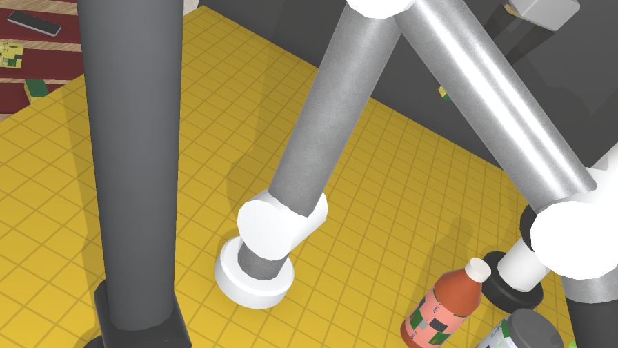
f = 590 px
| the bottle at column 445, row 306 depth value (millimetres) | 752 |
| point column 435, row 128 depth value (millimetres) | 1317 |
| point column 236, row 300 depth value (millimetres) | 740 |
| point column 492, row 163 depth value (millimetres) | 1317 |
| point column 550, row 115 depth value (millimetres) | 1225 |
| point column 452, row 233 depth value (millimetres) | 1056 |
